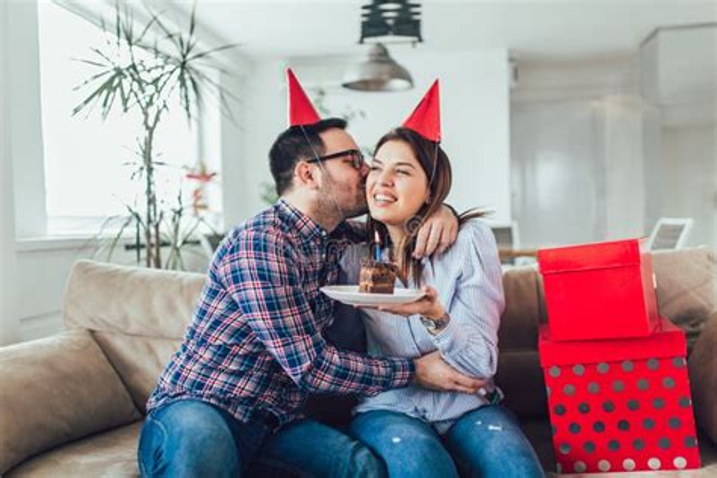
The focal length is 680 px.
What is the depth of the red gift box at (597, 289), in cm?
147.7
